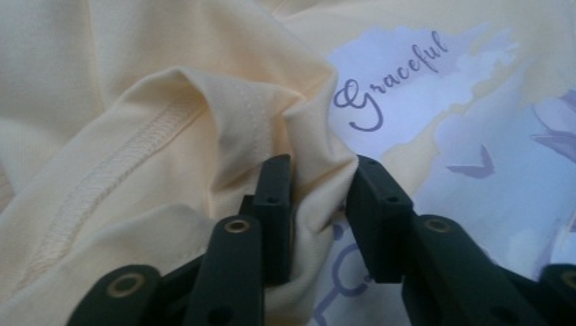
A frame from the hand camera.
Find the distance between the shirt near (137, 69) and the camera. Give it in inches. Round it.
4
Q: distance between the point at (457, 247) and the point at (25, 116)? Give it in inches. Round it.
5
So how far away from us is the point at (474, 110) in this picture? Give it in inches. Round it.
5
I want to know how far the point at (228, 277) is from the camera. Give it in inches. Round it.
2
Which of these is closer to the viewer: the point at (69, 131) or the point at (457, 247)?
point at (457, 247)
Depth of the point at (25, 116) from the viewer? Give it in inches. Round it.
4
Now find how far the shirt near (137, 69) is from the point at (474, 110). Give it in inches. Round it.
6
